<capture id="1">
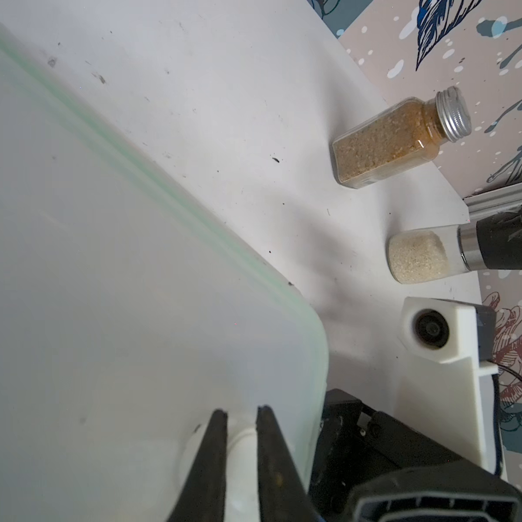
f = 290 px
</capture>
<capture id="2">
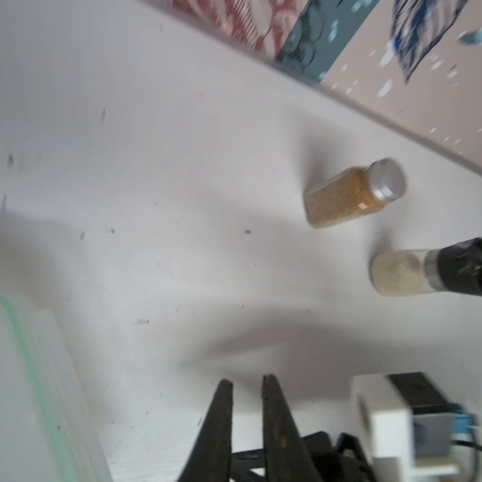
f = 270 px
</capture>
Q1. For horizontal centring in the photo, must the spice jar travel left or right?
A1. left

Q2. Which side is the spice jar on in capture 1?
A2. right

